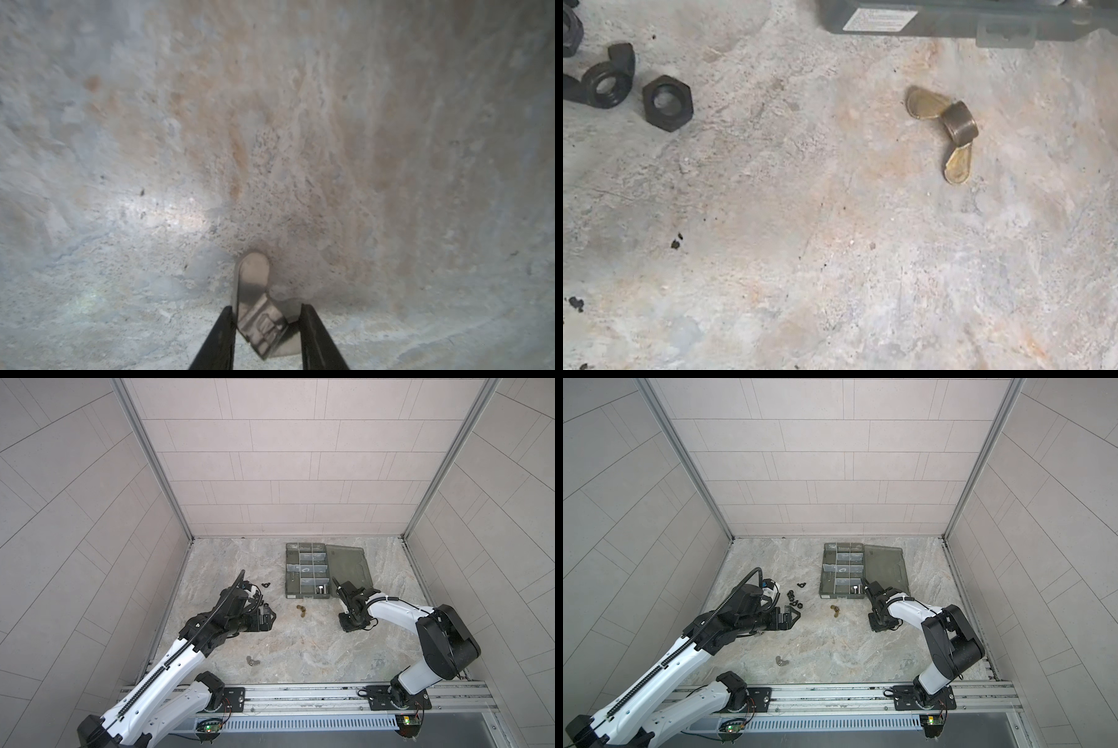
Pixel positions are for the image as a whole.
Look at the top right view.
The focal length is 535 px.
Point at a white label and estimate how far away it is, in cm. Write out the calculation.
Position in the image: (879, 22)
Edges: (848, 19), (910, 22)
Span in the image = sqrt((910 - 848)^2 + (22 - 19)^2) = 62 px
Actual span: about 3.5 cm
Depth = focal length * actual span / span in the image = 535 * 3.5 / 62 = 30.2 cm
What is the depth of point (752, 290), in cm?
26.3
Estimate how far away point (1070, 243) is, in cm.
36.4
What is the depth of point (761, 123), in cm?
27.4
